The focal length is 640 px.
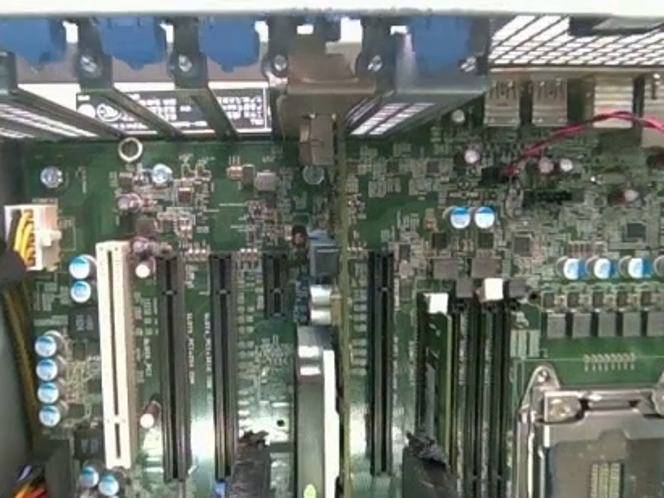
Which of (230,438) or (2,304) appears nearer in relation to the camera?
(2,304)

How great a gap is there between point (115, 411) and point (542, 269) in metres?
0.175

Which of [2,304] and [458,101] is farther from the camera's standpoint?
[2,304]

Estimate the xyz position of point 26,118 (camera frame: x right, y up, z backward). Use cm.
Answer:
(-8.6, 3.6, -17.5)

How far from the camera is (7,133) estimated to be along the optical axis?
0.207 m

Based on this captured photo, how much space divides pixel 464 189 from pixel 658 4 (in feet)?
0.496

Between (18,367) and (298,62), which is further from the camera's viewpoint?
(18,367)

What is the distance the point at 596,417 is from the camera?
259 mm

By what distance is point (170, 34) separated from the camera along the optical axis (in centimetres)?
13.2

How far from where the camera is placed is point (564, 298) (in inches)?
10.16

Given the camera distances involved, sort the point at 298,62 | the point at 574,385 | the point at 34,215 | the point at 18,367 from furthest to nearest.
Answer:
the point at 574,385
the point at 18,367
the point at 34,215
the point at 298,62

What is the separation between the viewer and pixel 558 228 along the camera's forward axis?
0.256 m

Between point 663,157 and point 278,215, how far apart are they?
15.4 cm

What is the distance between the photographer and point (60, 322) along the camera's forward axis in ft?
0.792

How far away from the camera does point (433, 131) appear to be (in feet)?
0.818

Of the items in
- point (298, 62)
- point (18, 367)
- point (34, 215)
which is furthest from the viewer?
point (18, 367)

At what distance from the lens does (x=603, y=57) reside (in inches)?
8.11

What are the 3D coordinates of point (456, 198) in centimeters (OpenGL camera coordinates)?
(4.8, 2.0, -25.2)

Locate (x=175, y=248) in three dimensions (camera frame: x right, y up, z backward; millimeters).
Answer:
(-61, 0, -245)

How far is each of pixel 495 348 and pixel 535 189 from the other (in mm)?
64

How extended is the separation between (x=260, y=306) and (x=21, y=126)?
107mm

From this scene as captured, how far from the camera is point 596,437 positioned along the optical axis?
0.851 feet

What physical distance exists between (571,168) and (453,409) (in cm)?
10.4
